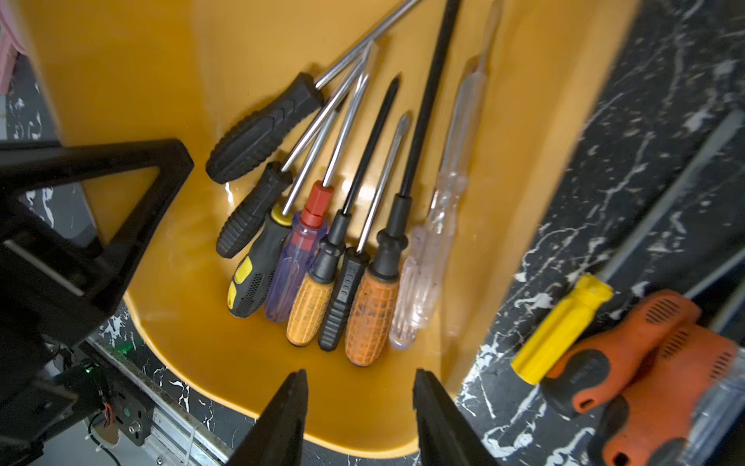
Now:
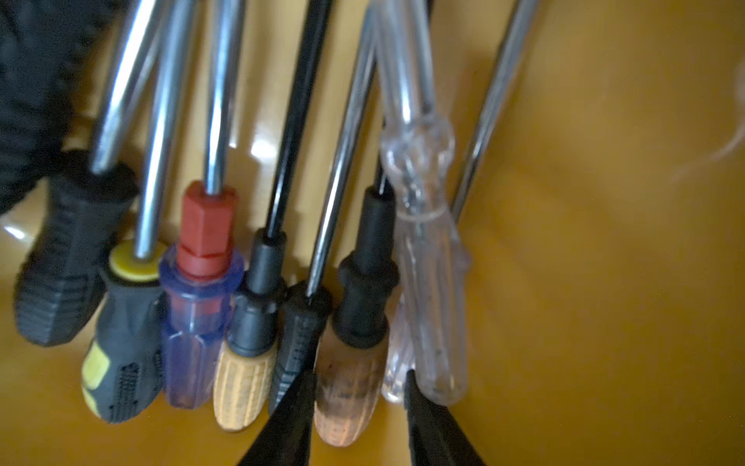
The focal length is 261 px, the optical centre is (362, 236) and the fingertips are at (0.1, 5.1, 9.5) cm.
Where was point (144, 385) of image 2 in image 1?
[260, 291]
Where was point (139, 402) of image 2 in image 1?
[253, 303]
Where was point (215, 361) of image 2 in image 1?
[299, 285]
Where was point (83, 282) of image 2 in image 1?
[256, 220]
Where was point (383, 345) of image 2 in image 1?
[396, 285]
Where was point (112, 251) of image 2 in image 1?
[272, 209]
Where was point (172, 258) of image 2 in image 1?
[299, 215]
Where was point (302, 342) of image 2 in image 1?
[349, 280]
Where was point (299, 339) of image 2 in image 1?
[348, 277]
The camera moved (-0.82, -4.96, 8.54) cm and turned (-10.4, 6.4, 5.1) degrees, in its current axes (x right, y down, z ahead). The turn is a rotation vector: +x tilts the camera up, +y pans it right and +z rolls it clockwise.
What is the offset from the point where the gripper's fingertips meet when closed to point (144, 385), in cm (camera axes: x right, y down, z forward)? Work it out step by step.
Same point in image 1: (260, 291)
Lens distortion: small
Corrected for the turn = (260, 291) rotated by (10.4, -6.4, -5.1) degrees = (231, 255)
Disparity in y = 255 - 385 = -130 px
Pixels from centre = 255 - 236 = 19 px
Depth = (focal length · move down - pixels from centre · move ahead) / disparity = (261 · (-4.96) - 19 · 8.54) / (-130) = (-1294.56 - 162.26) / (-130) = -1456.82 / (-130) = 11.2 cm
Right of the camera ≈ -9.4 cm
Down from the camera ≈ 6.0 cm
From the fingertips = (right, down, depth) - fingertips = (-9.4, 6.0, 11.2) - (0.1, 5.1, 9.5) = (-9.5, 0.9, 1.7) cm
Between the fingers? no
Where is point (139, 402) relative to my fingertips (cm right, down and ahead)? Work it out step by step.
Same point in image 1: (253, 303)
Lens distortion: small
Corrected for the turn = (253, 303) rotated by (10.4, -6.4, -5.1) degrees = (226, 267)
Disparity in y = 267 - 402 = -135 px
Pixels from centre = 267 - 236 = 31 px
Depth = (focal length · move down - pixels from centre · move ahead) / disparity = (261 · (-4.96) - 31 · 8.54) / (-135) = (-1294.56 - 264.74) / (-135) = -1559.3 / (-135) = 11.6 cm
Right of the camera ≈ -9.9 cm
Down from the camera ≈ 6.9 cm
From the fingertips = (right, down, depth) - fingertips = (-9.9, 6.9, 11.6) - (0.1, 5.1, 9.5) = (-10.0, 1.8, 2.1) cm
Between the fingers? no
